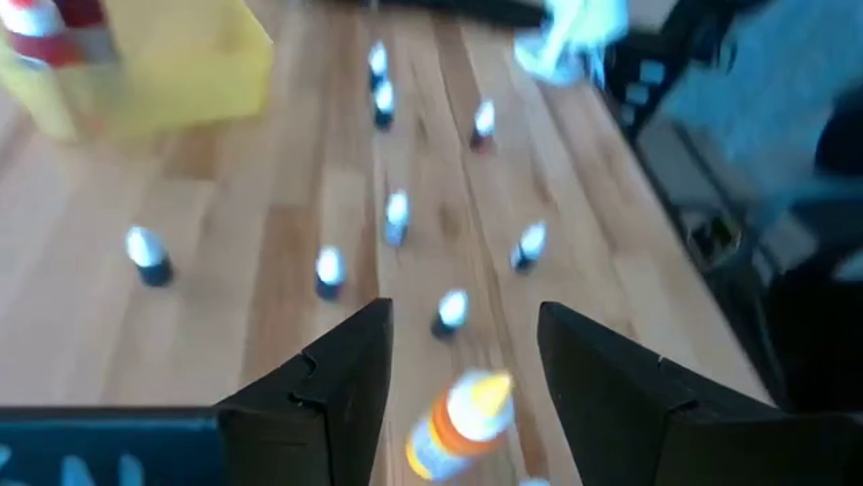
> Do you see an orange-yellow bottle anywhere? Write 1 for yes and 0 for no.
1
